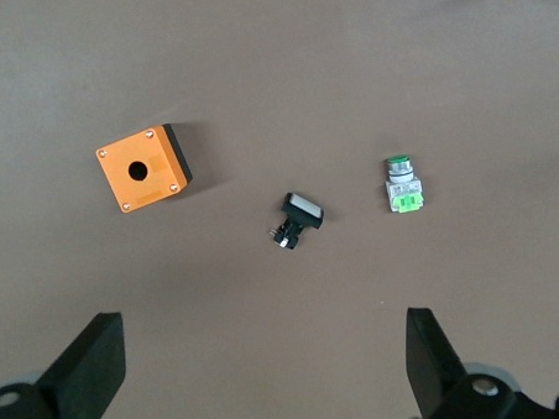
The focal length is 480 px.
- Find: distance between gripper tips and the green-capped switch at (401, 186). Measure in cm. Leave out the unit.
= 41.9
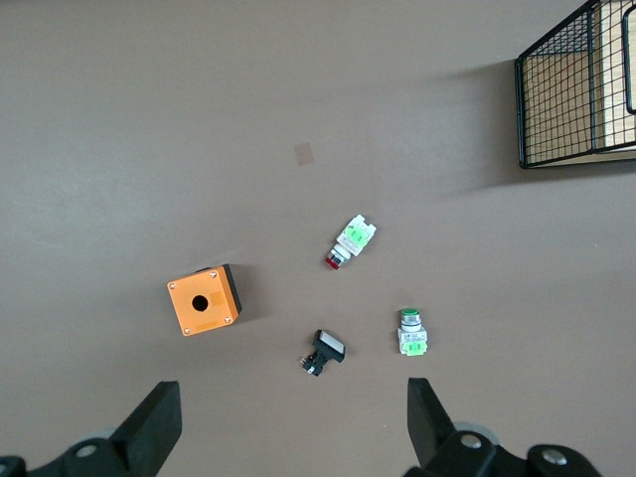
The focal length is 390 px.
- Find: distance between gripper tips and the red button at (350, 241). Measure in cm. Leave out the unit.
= 38.7
